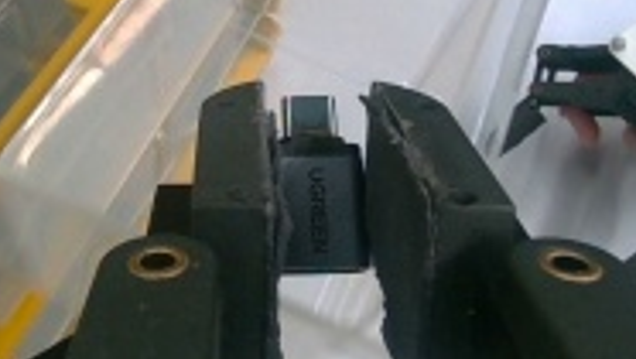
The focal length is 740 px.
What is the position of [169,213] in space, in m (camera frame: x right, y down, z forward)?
(-0.018, 0.004, 0.090)

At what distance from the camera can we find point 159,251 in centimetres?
7.3

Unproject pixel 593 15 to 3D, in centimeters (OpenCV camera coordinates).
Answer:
(20.4, -12.4, 56.3)

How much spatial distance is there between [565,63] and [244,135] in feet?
1.212

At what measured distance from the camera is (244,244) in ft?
0.258

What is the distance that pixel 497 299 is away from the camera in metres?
0.075

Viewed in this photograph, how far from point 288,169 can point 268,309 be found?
2.2 centimetres

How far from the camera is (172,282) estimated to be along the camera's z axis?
2.69 inches

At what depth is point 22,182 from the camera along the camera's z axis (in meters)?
0.124

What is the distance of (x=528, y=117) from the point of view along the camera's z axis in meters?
0.435

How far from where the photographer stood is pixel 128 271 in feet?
0.227

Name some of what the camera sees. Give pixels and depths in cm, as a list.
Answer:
- small black adapter (319, 196): 9.6 cm

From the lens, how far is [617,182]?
1.627ft
